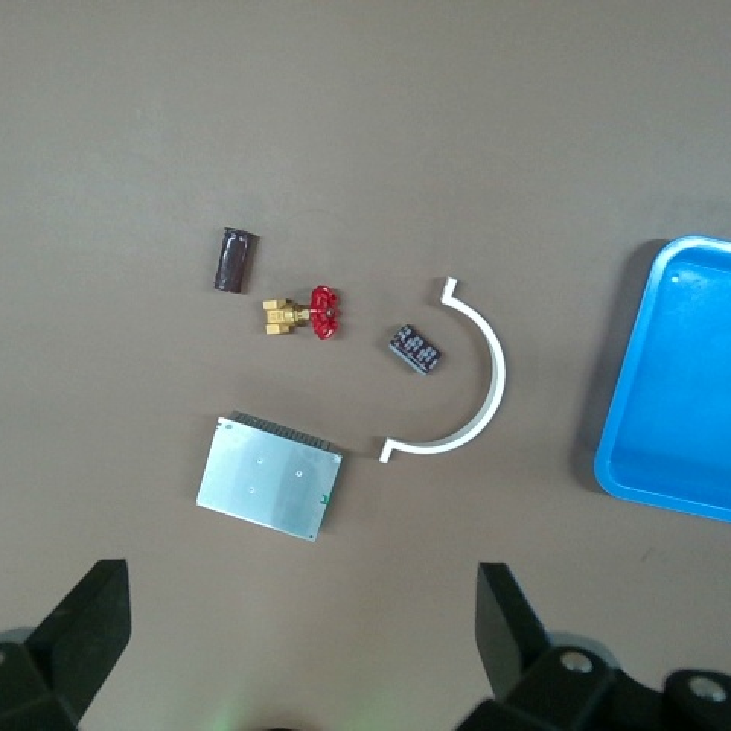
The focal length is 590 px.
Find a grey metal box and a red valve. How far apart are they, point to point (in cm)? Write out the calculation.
Grey metal box: at (268, 475), depth ~ 59.9 cm
Red valve: at (323, 311), depth ~ 56.4 cm
Offset in the image plane ~ 17.3 cm
Depth offset = 59.9 - 56.4 = 3.5 cm
Straight-line distance = sqrt(offset in the image plane**2 + depth offset**2) = sqrt(17.3**2 + 3.5**2) = 17.7 cm
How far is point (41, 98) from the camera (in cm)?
58.8
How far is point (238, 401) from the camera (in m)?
0.628
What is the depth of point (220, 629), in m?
0.675
